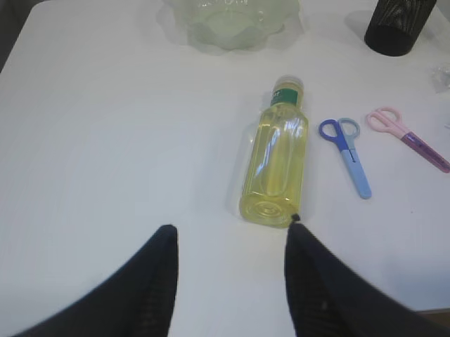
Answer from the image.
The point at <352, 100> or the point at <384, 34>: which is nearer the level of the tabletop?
the point at <352, 100>
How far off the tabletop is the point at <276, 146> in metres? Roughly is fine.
~0.06 meters
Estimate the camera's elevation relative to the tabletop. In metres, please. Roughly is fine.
~0.35 meters
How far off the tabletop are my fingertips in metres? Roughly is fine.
~0.23 meters
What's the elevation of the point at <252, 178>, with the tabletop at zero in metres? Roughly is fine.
~0.05 meters
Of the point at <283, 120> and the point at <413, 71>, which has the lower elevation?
the point at <413, 71>
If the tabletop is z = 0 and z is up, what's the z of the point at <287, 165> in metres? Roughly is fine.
~0.05 meters
